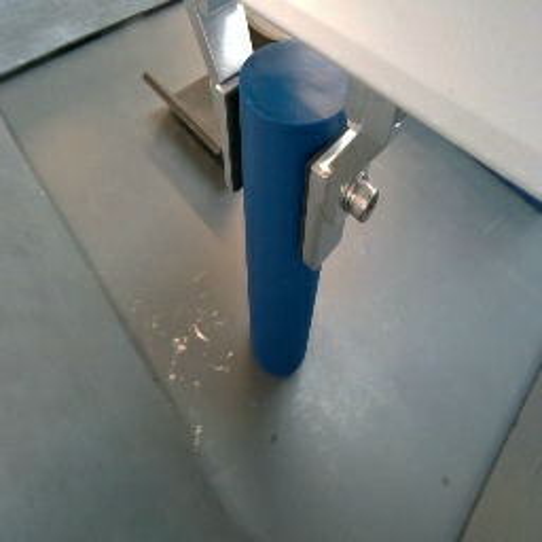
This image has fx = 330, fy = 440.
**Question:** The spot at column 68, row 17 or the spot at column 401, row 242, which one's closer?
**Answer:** spot at column 401, row 242

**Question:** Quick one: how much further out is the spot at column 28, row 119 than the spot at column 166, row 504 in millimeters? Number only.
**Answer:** 188

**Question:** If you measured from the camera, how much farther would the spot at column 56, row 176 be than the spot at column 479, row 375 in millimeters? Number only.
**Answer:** 84

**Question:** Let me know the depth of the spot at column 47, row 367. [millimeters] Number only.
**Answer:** 173

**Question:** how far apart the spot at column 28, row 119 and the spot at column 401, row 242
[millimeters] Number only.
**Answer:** 387

